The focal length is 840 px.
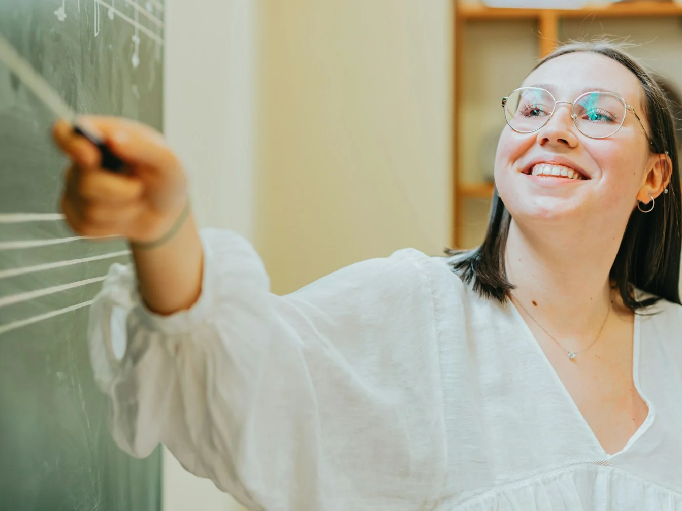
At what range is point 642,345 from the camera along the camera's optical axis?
135cm

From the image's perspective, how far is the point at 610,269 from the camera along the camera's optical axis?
1.41 m

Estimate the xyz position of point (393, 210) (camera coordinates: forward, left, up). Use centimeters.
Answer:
(272, -17, 15)

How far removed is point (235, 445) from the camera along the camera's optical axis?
0.74 m

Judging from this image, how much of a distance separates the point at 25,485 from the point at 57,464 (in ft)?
0.26

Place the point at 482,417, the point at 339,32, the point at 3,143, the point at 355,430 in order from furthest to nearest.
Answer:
the point at 339,32, the point at 482,417, the point at 355,430, the point at 3,143

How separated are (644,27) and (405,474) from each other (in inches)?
97.0

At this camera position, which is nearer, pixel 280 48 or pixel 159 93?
pixel 159 93

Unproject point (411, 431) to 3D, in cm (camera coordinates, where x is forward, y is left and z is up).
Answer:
(103, -9, -22)

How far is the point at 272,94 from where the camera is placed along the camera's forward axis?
2.72 meters

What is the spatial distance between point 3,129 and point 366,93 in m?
2.14

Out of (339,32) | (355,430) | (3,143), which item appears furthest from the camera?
(339,32)

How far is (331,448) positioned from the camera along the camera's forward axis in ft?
3.07

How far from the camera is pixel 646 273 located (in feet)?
4.76

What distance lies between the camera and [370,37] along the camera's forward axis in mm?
2706

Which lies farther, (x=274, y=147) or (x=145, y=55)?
(x=274, y=147)

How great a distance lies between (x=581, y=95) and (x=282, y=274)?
163cm

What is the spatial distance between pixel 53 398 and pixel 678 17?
9.41 feet

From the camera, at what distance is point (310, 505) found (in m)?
0.88

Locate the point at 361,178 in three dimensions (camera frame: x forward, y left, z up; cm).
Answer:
(272, -7, 25)

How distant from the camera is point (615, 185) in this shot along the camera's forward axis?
3.97 ft

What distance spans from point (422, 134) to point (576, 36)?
715mm

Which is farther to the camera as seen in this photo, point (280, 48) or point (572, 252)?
point (280, 48)
